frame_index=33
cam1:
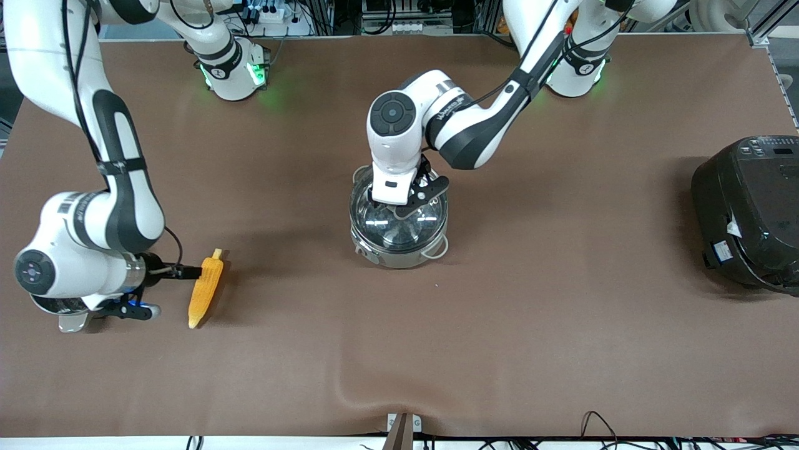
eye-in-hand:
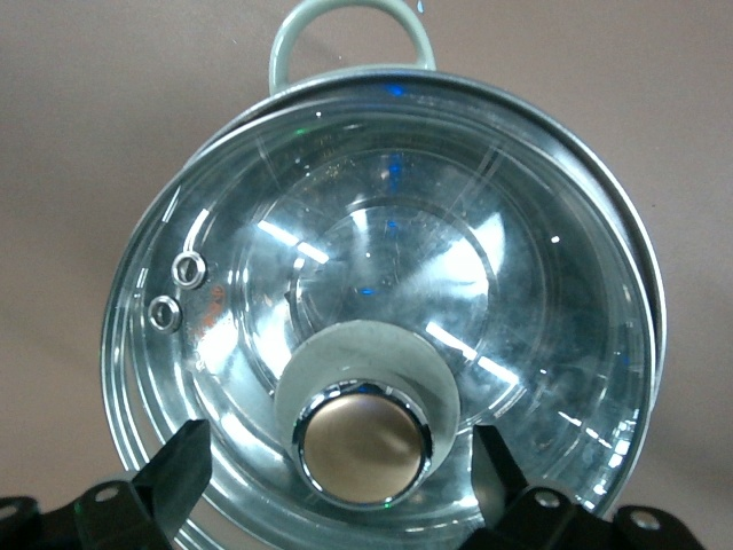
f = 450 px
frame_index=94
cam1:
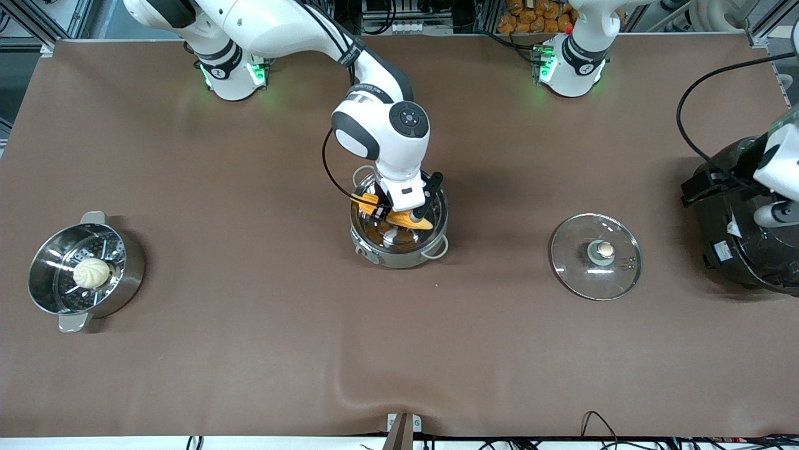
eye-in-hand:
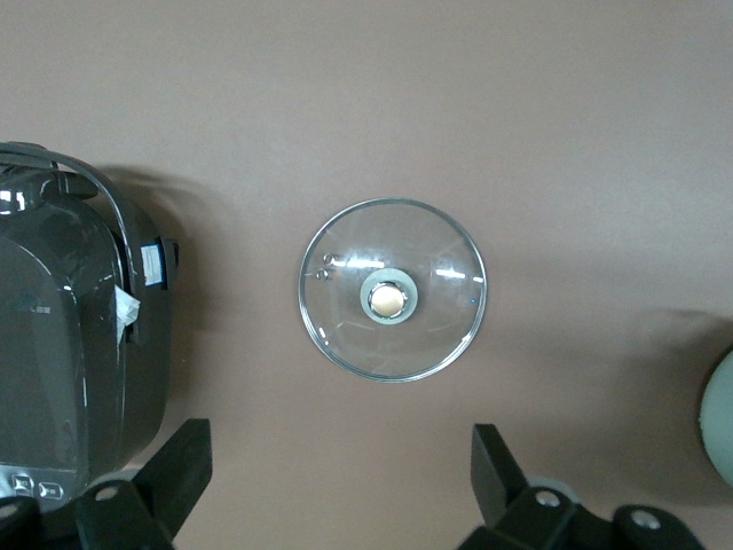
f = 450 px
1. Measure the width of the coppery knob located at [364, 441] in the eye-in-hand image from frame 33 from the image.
3.7 centimeters
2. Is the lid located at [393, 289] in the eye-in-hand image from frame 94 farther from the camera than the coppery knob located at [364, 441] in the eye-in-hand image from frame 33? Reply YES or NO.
YES
